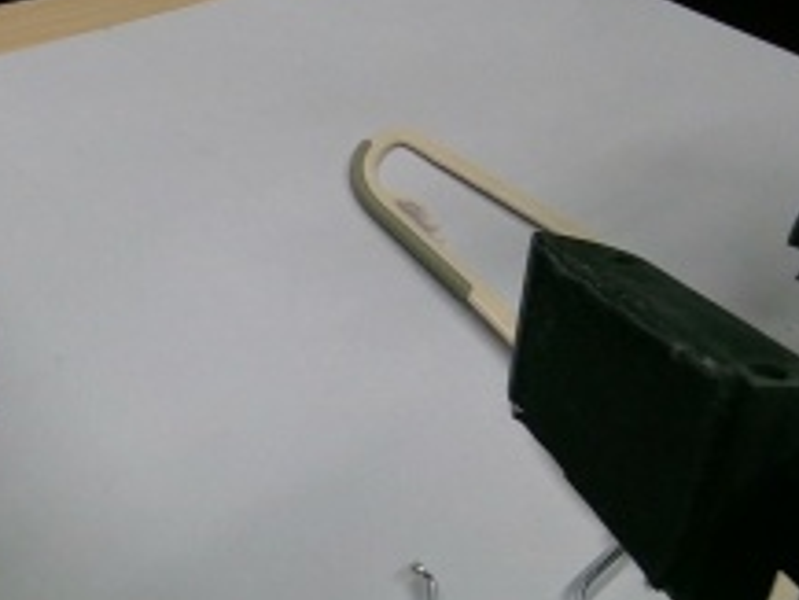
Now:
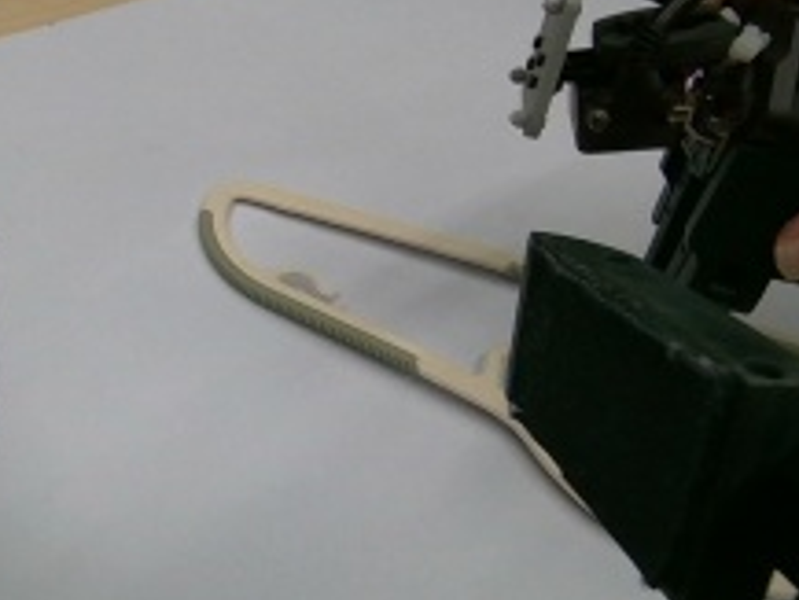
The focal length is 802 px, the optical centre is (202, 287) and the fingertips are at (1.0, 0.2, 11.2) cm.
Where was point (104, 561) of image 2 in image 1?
[156, 548]
